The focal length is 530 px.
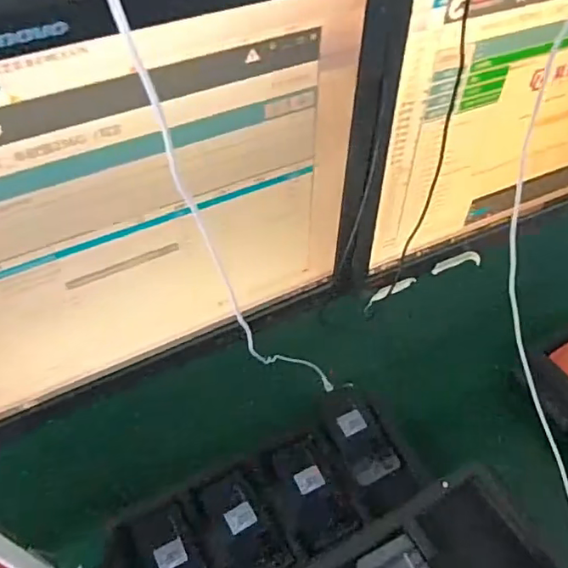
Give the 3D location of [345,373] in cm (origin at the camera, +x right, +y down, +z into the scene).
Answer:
(11.0, 15.7, 90.2)

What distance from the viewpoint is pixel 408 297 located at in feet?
2.916

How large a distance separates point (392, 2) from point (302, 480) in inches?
27.13

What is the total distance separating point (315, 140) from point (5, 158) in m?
0.181

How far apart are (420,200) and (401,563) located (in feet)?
1.362

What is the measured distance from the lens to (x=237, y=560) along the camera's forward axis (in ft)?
2.425

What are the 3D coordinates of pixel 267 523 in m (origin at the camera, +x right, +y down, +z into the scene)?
(-0.023, 0.366, 0.774)

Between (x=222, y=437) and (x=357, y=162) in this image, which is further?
(x=222, y=437)

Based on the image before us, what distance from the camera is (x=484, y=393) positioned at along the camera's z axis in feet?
2.652

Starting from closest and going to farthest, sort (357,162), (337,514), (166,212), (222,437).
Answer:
(166,212), (357,162), (337,514), (222,437)

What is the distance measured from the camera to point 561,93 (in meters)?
0.447

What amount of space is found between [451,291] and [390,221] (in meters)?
0.443

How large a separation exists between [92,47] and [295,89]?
4.51 inches

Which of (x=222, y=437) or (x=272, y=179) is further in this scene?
(x=222, y=437)

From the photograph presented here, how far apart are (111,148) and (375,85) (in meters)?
0.166

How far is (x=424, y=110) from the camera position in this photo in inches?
15.37

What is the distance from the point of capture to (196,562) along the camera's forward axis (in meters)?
0.747

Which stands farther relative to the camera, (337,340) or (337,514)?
(337,340)

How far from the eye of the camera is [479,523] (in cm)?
60.8

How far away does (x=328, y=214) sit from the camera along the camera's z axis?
0.432 m

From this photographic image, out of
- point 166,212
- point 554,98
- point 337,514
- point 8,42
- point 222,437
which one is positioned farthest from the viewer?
point 222,437

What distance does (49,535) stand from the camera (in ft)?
2.356

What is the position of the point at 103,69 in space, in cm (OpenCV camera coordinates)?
(-8.1, -9.7, 26.6)
